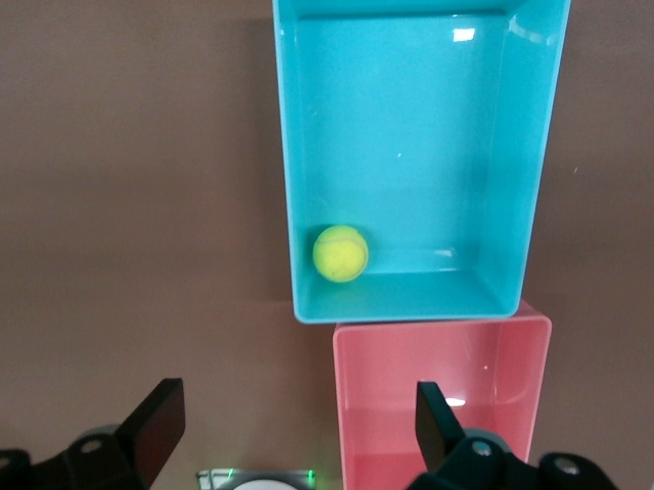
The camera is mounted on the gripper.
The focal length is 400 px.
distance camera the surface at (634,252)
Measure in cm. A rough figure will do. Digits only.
51
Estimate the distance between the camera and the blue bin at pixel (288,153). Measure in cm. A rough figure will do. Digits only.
36
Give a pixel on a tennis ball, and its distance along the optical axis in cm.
(339,252), 44 cm
